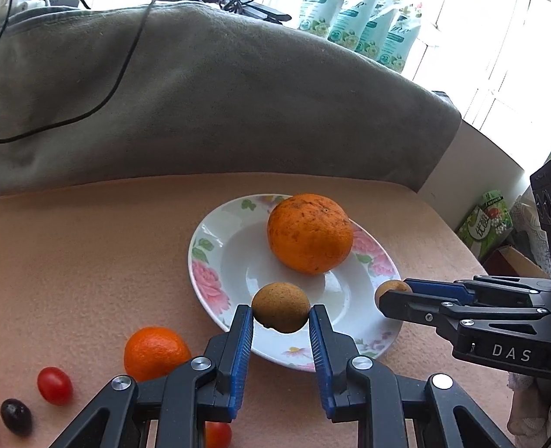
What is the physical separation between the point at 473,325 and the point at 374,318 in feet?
0.346

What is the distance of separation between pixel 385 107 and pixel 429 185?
0.257 meters

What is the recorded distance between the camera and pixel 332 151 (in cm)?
33.7

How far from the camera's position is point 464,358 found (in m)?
0.085

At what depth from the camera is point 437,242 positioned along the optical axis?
0.347 m

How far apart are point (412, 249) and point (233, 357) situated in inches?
11.84

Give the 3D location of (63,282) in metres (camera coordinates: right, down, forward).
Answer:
(-0.168, 0.042, 0.158)

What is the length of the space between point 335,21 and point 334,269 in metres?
0.418

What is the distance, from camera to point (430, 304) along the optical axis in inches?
5.30

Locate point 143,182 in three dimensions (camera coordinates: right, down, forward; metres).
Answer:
(-0.139, -0.046, 0.256)

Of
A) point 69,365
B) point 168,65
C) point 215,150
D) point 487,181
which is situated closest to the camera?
point 69,365

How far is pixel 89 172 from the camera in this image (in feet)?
0.701

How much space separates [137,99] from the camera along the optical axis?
0.641ft

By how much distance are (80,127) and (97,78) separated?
0.048 metres

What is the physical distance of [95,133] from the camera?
7.62 inches

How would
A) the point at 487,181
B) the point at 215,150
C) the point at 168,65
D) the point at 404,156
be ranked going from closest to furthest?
the point at 168,65 < the point at 215,150 < the point at 404,156 < the point at 487,181

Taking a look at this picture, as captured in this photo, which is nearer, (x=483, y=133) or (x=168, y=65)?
(x=168, y=65)

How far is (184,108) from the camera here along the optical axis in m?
0.216

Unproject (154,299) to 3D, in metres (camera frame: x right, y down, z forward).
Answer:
(-0.089, 0.054, 0.177)

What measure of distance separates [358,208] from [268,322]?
25.9 cm

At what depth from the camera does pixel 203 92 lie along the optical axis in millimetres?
215

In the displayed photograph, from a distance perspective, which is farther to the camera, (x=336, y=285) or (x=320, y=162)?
(x=320, y=162)
